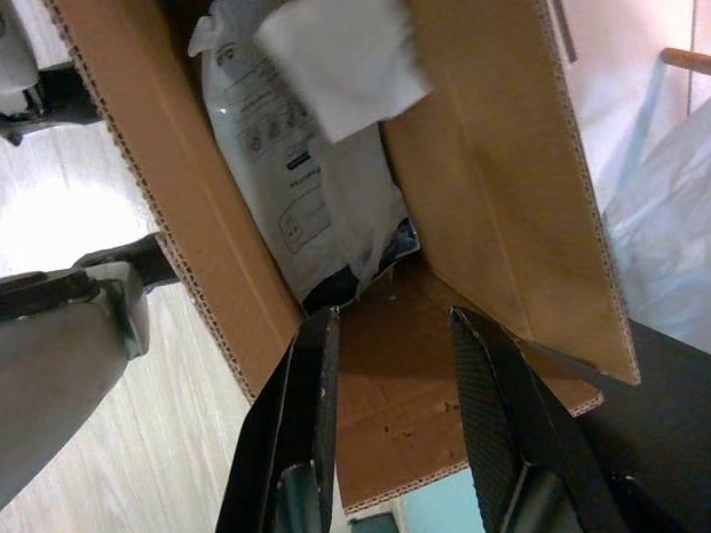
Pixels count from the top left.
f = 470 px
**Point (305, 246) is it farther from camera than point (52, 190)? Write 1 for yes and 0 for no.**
0

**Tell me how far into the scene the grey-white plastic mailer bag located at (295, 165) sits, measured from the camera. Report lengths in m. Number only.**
0.358

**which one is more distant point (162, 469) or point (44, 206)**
point (162, 469)

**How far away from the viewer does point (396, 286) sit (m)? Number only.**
0.464

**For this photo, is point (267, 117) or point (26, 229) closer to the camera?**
point (267, 117)

